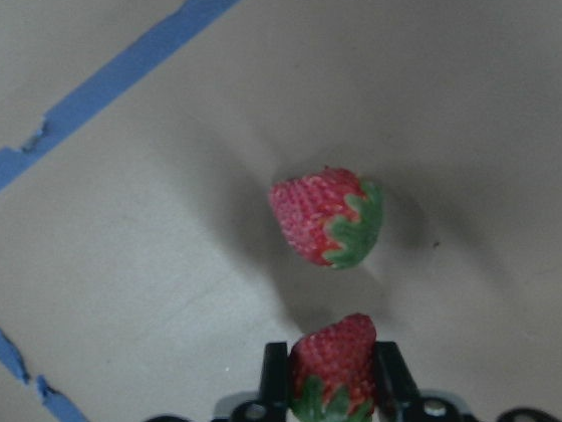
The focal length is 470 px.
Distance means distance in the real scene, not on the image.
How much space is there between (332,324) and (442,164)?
66 millimetres

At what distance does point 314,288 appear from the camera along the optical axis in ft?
0.557

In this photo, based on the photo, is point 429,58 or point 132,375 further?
point 132,375

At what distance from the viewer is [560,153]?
0.511 feet

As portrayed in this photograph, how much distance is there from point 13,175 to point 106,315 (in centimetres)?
5.8

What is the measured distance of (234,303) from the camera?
0.171 m

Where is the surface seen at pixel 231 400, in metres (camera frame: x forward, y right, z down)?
(0.180, -0.019, 0.072)

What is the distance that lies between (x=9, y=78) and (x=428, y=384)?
0.183m

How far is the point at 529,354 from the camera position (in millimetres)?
176

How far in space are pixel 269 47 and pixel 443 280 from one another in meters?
0.102

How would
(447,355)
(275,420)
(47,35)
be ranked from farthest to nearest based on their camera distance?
(447,355), (47,35), (275,420)

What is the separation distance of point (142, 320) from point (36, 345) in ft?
0.134

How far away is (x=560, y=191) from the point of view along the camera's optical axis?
0.159 meters

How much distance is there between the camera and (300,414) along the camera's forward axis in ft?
0.464

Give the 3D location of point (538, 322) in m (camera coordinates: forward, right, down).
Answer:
(0.172, 0.097, 0.042)

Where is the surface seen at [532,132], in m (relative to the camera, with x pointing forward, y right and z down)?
(0.154, 0.085, -0.027)

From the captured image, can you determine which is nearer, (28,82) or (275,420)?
(275,420)

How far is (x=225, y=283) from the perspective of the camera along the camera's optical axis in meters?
0.169

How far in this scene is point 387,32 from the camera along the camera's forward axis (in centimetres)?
14.6

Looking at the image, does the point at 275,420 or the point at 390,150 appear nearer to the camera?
the point at 275,420

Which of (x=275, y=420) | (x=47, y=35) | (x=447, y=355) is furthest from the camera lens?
(x=447, y=355)

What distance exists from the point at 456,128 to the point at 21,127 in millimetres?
144

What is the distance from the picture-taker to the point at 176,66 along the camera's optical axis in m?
0.150
